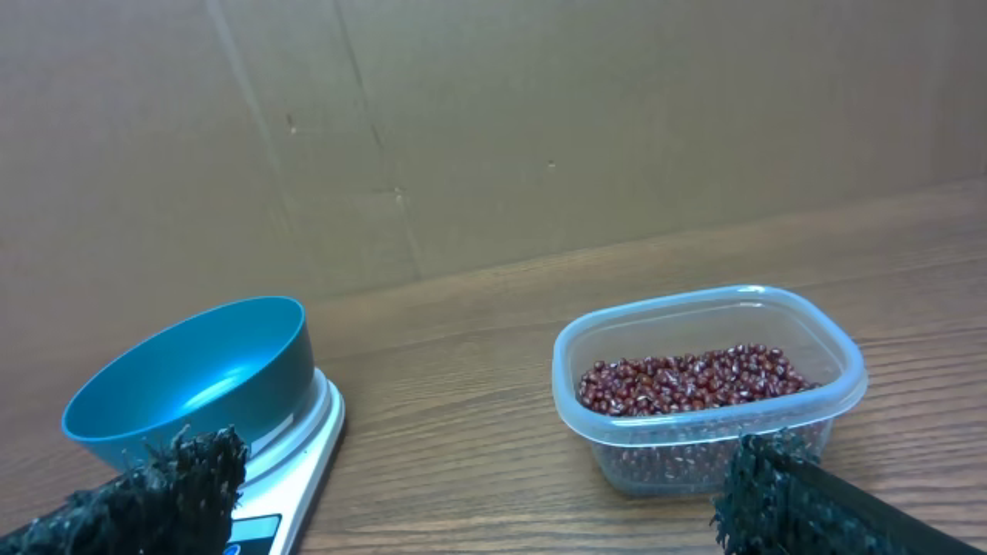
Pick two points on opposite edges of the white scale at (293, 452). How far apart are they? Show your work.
Real size ≈ 5.2 cm
Edge pixels: (251, 453), (321, 481)
Size in pixels = √((321 - 251)² + (481 - 453)²) = 75 px
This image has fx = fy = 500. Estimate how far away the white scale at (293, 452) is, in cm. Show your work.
Depth = focal length · real size / size in pixels = 500 · 5.2 / 75 = 34.7 cm
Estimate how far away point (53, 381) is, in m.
0.647
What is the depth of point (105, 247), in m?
0.678
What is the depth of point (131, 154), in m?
0.621
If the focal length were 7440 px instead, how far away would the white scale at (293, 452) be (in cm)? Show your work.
Depth = focal length · real size / size in pixels = 7440 · 5.2 / 75 = 515.8 cm
